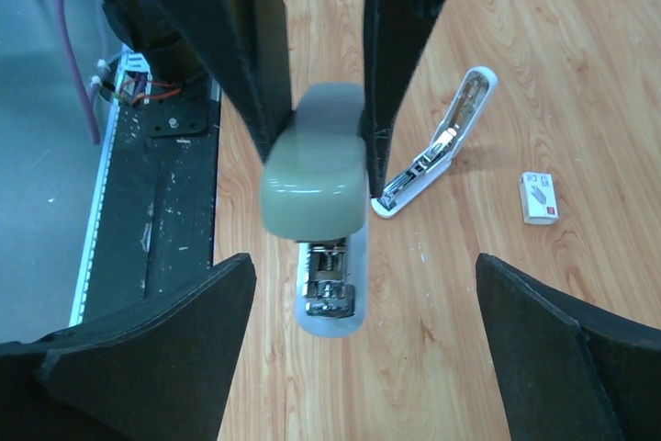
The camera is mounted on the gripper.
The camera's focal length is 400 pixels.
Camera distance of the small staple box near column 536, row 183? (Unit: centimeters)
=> around 41.8 centimeters
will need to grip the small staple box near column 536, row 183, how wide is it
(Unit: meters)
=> around 0.034 meters
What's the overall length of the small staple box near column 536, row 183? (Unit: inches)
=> around 2.3 inches
